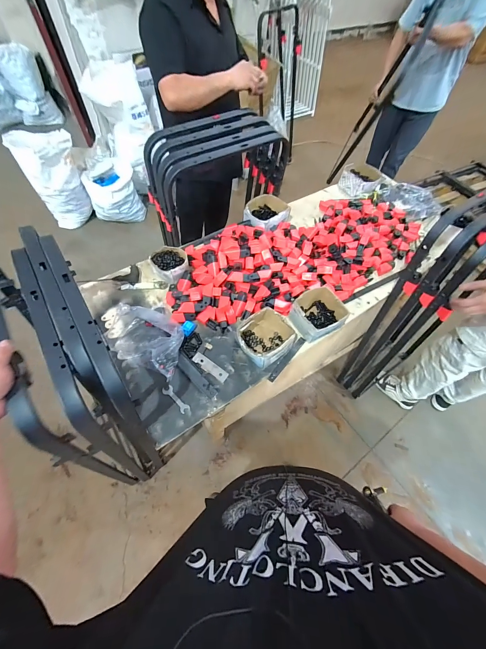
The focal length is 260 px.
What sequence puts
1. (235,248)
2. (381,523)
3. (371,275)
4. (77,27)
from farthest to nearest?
(77,27), (371,275), (235,248), (381,523)

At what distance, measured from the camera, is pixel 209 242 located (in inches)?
39.78

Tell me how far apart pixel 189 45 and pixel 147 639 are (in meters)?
1.454

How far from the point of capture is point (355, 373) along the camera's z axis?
1.471 metres

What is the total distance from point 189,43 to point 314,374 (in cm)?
159.9

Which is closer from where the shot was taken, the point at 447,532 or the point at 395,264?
the point at 395,264

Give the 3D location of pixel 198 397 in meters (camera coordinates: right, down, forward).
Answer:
(-0.129, 0.209, 0.751)

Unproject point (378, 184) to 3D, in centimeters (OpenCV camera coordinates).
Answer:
(73.0, -75.3, 140.4)

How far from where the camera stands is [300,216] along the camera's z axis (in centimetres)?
120.8

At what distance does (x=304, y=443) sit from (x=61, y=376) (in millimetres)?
1301

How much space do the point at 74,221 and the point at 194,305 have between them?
1908 millimetres

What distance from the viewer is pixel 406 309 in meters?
1.003

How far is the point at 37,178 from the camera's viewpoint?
71.52 inches

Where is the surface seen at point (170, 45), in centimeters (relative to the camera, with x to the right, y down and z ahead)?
(-25.3, -97.5, 91.2)

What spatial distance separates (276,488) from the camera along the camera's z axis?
0.367 meters

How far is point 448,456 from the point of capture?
1588 mm

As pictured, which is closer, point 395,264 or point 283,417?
point 395,264

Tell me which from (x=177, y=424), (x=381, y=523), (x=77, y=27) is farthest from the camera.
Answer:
(x=77, y=27)

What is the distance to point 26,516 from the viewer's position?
3.852 ft

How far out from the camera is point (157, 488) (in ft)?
4.205

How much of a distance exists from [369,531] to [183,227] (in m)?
1.631

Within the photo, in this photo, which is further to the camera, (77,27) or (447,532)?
(77,27)

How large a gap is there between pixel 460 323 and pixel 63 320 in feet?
4.769
